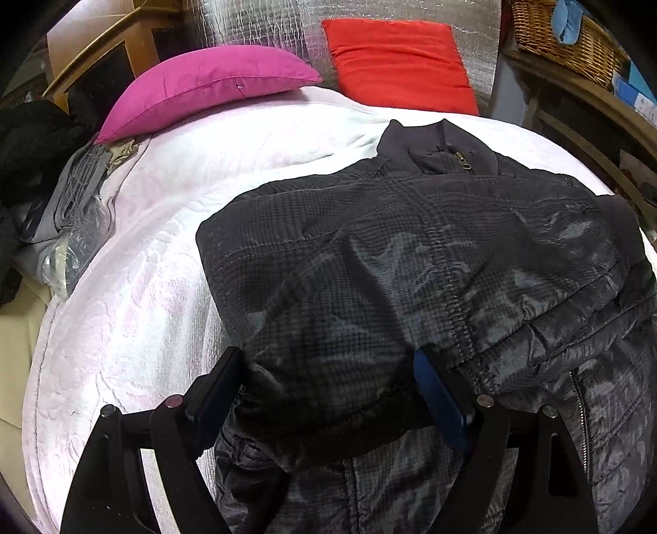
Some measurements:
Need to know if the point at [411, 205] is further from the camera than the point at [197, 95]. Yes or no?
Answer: no
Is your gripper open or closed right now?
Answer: My gripper is open, with its two jaws spread wide apart.
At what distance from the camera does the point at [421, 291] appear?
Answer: 115 mm
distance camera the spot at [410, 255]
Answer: 123 mm
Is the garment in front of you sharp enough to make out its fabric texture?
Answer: Yes, the image is clear enough to show the fabric's fine pattern and creases.
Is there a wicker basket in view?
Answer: Yes, at the upper right.
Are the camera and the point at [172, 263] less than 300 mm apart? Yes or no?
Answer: yes
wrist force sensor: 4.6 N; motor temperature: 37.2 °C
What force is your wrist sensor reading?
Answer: My wrist force sensor reads 4.6 N.
